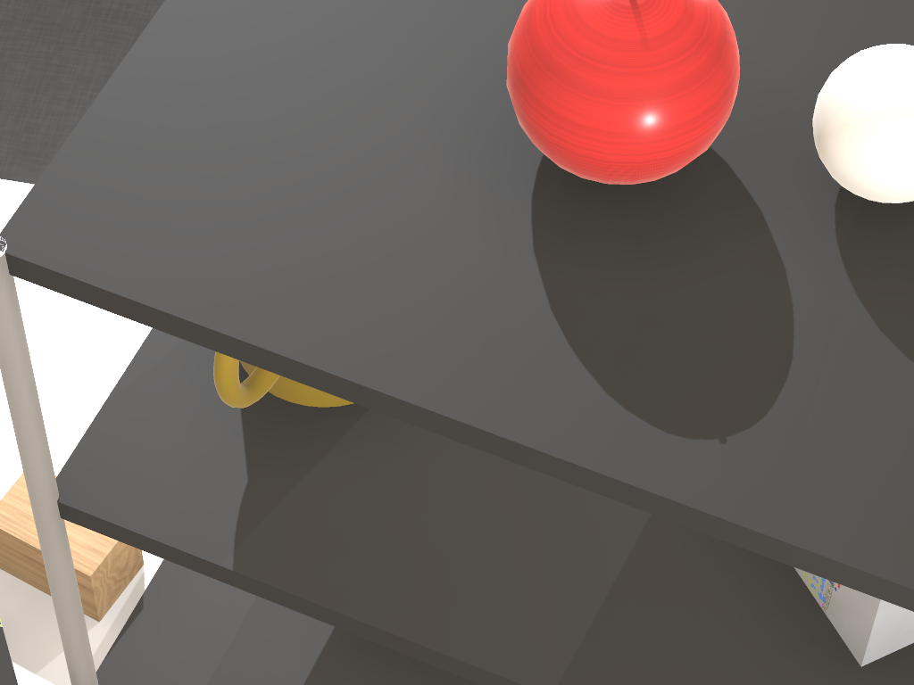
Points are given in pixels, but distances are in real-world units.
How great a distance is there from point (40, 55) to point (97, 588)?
1.18 meters

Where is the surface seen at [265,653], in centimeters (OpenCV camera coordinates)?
(-8.9, 14.4, 117.4)

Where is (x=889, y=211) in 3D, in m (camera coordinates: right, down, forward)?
(0.156, -0.047, 0.915)

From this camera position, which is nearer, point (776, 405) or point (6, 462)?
point (776, 405)

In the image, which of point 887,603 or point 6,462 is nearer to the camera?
point 887,603

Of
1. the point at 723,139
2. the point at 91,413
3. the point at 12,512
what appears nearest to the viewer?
the point at 723,139

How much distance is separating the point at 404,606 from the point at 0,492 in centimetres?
31.4

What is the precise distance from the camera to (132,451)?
3.425ft

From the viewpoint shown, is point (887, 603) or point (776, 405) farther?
point (887, 603)

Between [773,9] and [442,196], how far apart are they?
159mm

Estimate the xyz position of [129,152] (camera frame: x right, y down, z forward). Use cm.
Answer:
(-12.0, -7.0, 92.7)

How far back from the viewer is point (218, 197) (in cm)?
91.4

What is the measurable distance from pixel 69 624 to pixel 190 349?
0.14 meters

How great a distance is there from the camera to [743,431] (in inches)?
33.73

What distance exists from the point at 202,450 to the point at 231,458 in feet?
0.04

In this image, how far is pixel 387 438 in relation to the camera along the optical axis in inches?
41.33

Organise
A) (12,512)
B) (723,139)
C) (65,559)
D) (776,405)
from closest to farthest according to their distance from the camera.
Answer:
(776,405), (723,139), (65,559), (12,512)

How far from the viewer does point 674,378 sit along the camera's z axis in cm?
86.9

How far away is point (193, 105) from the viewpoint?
0.94 meters

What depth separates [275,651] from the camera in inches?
46.25

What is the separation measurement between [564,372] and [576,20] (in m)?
0.12

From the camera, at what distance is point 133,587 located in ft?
3.97

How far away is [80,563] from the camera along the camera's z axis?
116.8 centimetres
